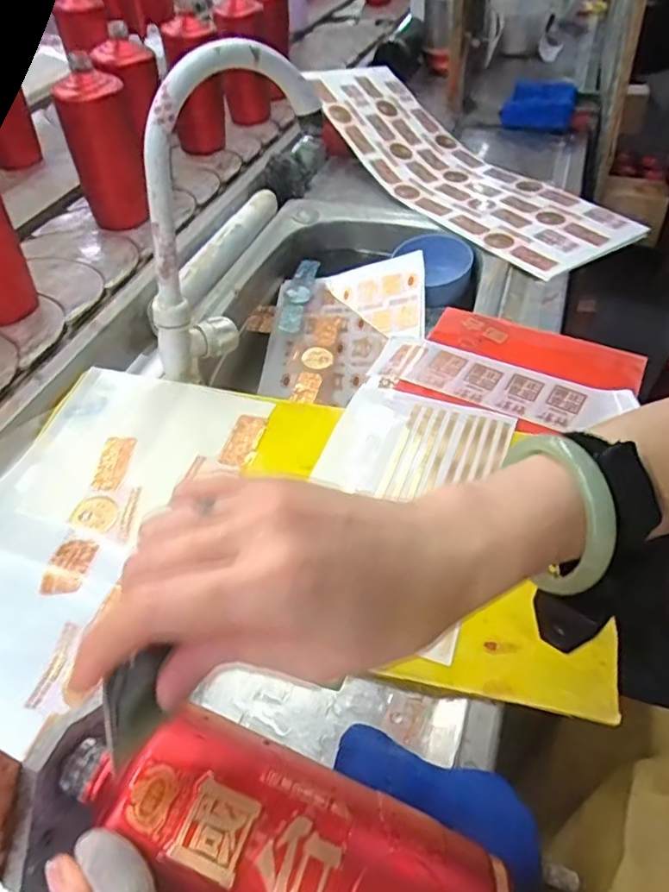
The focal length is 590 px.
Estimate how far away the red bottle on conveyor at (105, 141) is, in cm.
76.6
